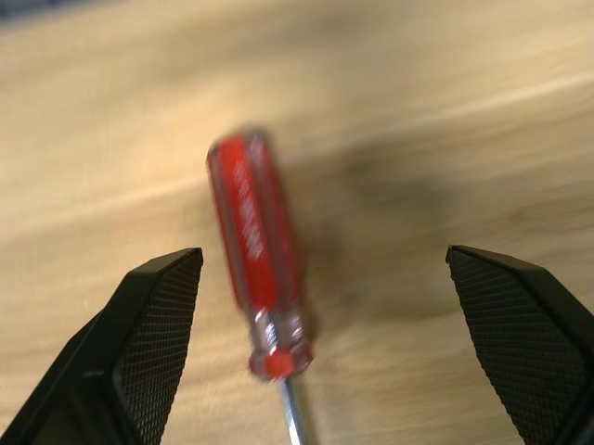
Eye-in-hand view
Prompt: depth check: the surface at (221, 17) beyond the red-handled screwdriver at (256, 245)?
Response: yes

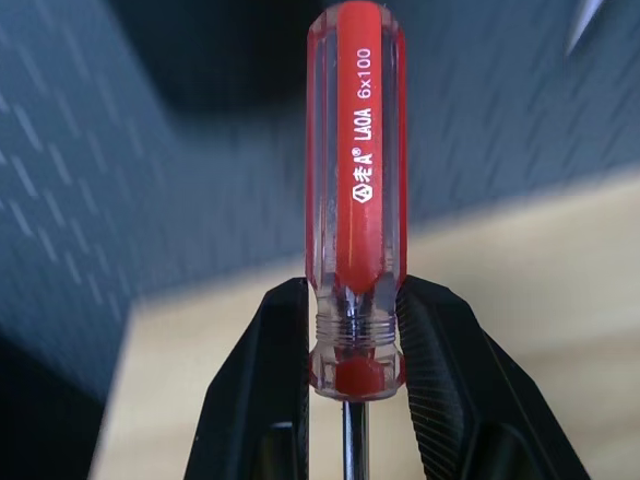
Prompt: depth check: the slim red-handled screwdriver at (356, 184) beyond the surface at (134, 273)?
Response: no

